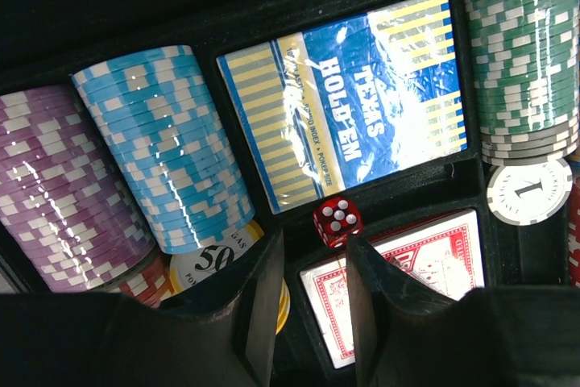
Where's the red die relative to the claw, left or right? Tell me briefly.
Right, no doubt.
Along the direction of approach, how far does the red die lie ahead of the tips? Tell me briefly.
That'd be 0.4 inches.
